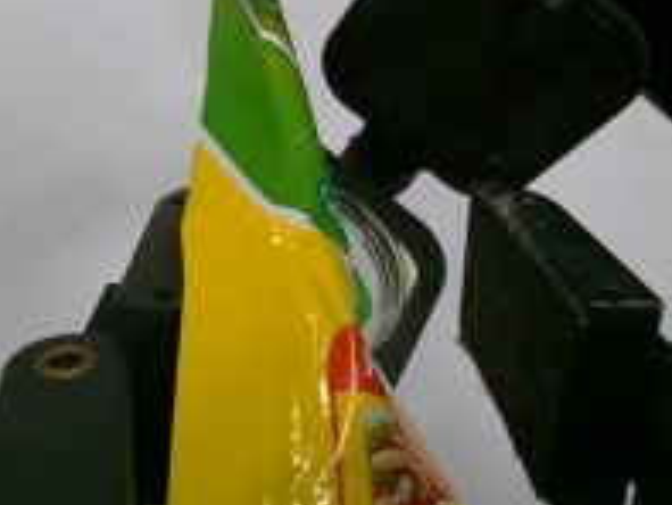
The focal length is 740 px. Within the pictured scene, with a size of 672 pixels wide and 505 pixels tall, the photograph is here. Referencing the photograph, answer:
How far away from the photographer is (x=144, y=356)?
80 millimetres

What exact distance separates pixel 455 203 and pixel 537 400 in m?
0.275

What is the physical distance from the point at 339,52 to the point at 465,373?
0.527ft

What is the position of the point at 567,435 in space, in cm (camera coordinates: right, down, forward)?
(2.5, 2.0, 8.3)

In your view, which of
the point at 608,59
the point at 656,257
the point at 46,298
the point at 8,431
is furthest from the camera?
the point at 656,257

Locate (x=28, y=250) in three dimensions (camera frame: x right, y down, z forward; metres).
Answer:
(-0.111, -0.001, 0.259)

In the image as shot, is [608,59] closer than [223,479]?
No

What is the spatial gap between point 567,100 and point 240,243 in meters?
0.137

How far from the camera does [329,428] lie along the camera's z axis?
7.7 centimetres

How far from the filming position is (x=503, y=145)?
8.58 inches

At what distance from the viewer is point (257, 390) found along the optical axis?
0.078m

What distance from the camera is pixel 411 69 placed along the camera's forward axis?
21.2cm

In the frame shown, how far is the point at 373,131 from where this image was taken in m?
0.230

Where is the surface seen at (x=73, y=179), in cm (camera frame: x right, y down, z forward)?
(-10.1, -2.8, 27.7)

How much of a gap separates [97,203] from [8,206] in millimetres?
32

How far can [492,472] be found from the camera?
309 millimetres

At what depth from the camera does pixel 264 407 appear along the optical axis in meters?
0.077

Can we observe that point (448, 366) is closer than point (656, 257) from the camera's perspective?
Yes

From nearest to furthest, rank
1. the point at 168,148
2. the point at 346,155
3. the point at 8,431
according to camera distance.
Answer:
the point at 8,431, the point at 346,155, the point at 168,148

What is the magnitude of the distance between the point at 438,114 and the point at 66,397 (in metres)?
0.170

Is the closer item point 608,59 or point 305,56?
point 608,59

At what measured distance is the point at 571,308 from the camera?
8.0cm

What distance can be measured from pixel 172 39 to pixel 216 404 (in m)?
0.277
